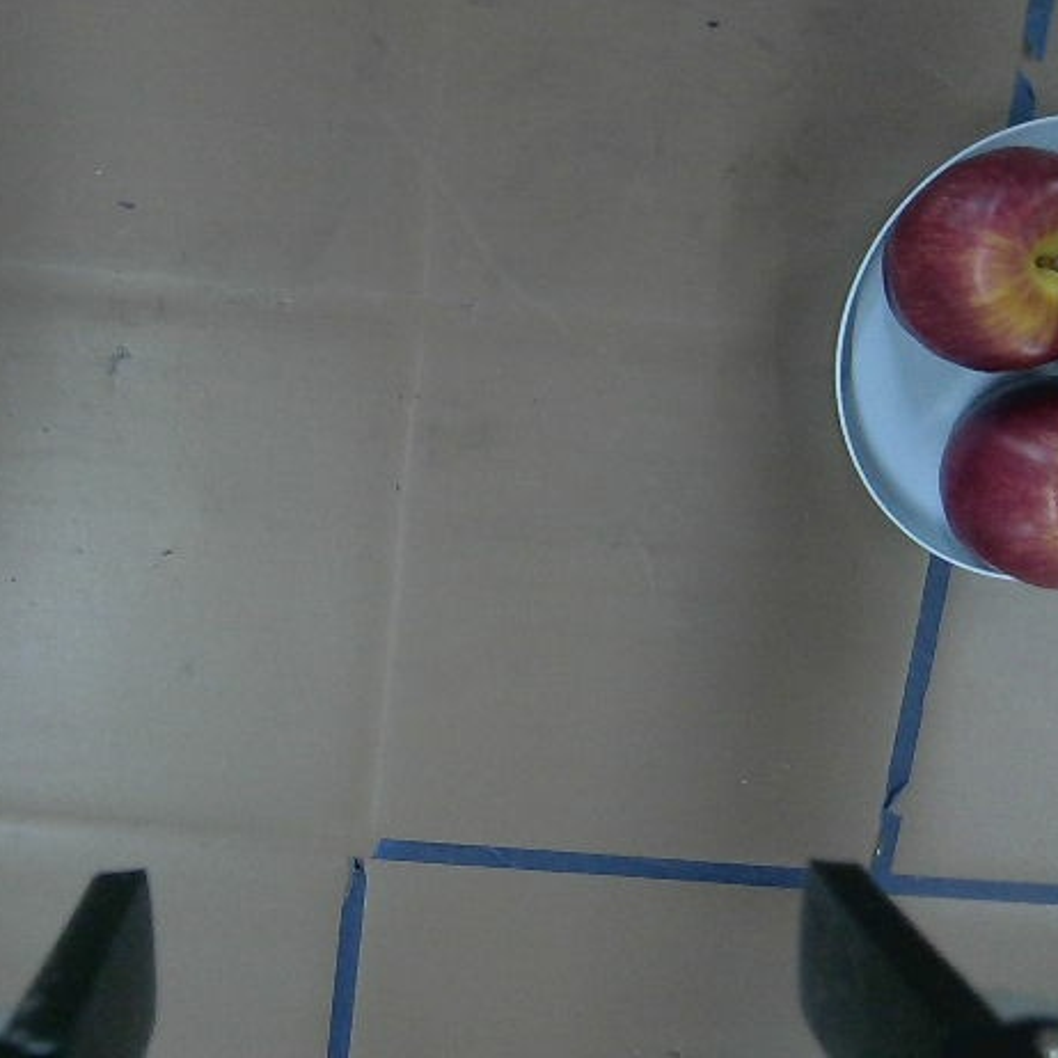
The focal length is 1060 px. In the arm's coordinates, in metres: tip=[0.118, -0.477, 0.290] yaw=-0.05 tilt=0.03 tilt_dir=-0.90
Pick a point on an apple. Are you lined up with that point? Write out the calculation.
Apple: pixel (999, 257)
Where the gripper would land: (410, 560)
Error right in the image: about 0.201 m
Error up in the image: about 0.114 m
Image right, in the arm's axes = (cos(yaw), sin(yaw)) = (cos(-0.05), sin(-0.05)) = (0.999, -0.050)
Image up, in the arm's axes = (-sin(yaw), cos(yaw)) = (0.050, 0.999)
Move = error right * image right + error up * image up = 0.201 * (0.999, -0.050) + 0.114 * (0.050, 0.999) = (0.206, 0.104) m
Target = tip + move = (0.118, -0.477) + (0.206, 0.104) = (0.324, -0.373) m
Length of the move = sqrt(0.206^2 + 0.104^2) = 0.231 m
Lined up (within 0.02 m)? 0.231 >= 0.02, so no
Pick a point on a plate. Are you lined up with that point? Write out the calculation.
Plate: pixel (903, 399)
Where the gripper would land: (410, 560)
Error right in the image: about 0.203 m
Error up in the image: about 0.064 m
Image right, in the arm's axes = (cos(yaw), sin(yaw)) = (cos(-0.05), sin(-0.05)) = (0.999, -0.050)
Image up, in the arm's axes = (-sin(yaw), cos(yaw)) = (0.050, 0.999)
Move = error right * image right + error up * image up = 0.203 * (0.999, -0.050) + 0.064 * (0.050, 0.999) = (0.206, 0.054) m
Target = tip + move = (0.118, -0.477) + (0.206, 0.054) = (0.324, -0.423) m
Length of the move = sqrt(0.206^2 + 0.054^2) = 0.213 m
Lined up (within 0.02 m)? 0.213 >= 0.02, so no
